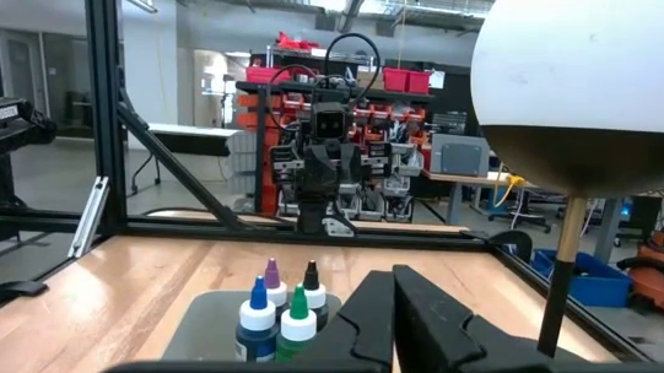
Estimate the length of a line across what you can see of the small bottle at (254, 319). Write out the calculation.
Physical size ≈ 2.7 cm
Edges: (239, 319), (275, 319)
Size in pixels = 275 - 239 = 36 px
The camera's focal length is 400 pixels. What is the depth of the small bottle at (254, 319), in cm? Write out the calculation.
Depth = focal length × physical size / size in pixels = 400 × 2.7 / 36 = 30.0 cm
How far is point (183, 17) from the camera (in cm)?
454.6
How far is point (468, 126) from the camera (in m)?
4.71
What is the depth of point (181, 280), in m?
0.56
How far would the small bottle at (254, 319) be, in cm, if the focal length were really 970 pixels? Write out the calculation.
Depth = focal length × physical size / size in pixels = 970 × 2.7 / 36 = 72.8 cm
